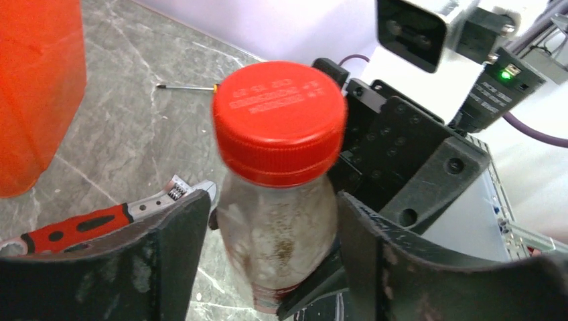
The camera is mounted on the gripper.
the orange bin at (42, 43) horizontal side vs hand	left
forward TCP travel left to the orange bin (cm)	19.0
